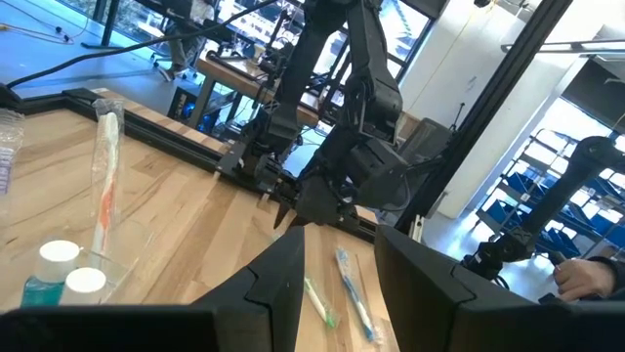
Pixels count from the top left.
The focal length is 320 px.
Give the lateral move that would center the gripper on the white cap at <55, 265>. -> Maybe 183mm left.
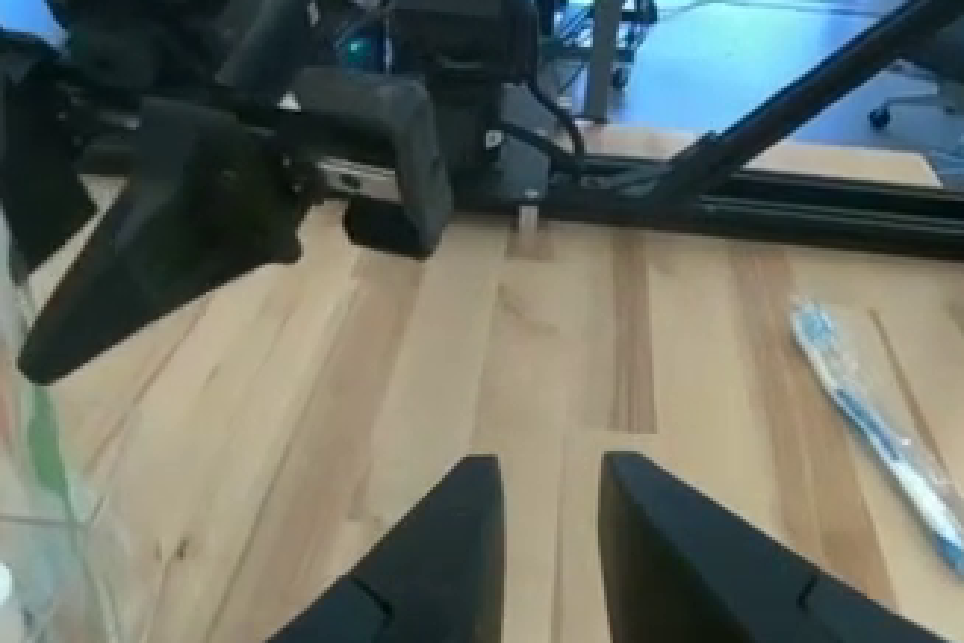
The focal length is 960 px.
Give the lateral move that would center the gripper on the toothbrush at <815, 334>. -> Maybe 174mm right.
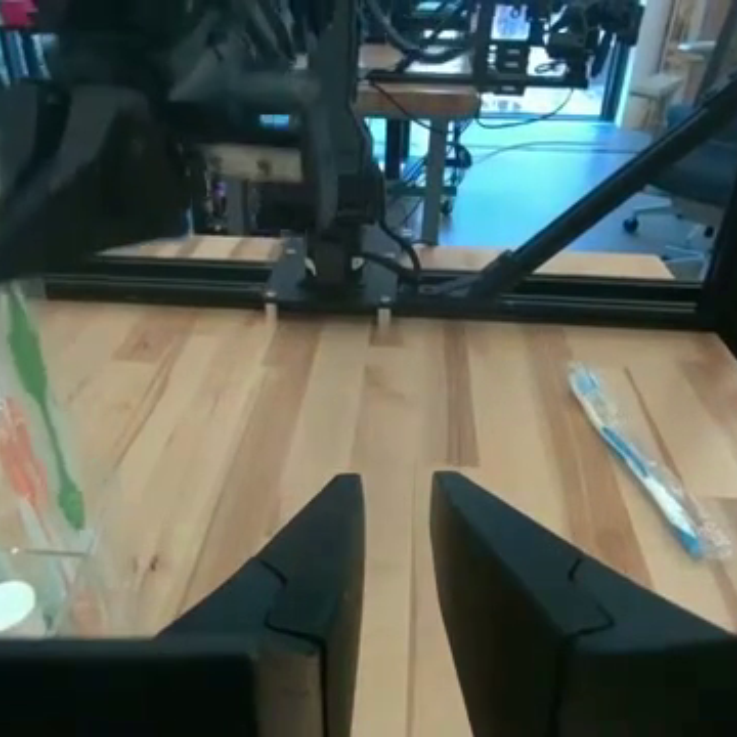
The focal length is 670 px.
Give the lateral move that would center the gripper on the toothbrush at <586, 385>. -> Maybe 178mm right.
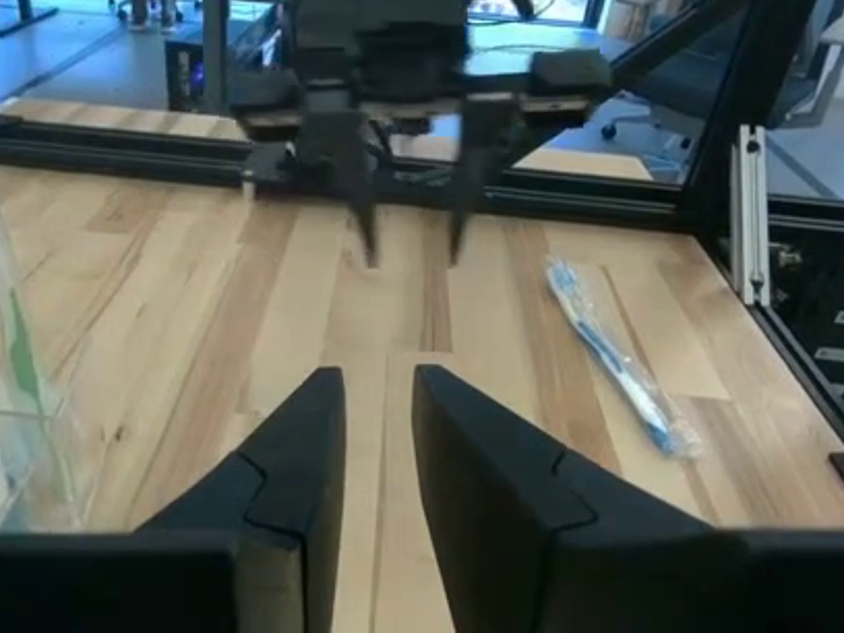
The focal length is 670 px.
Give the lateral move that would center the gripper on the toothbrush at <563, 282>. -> Maybe 175mm right.
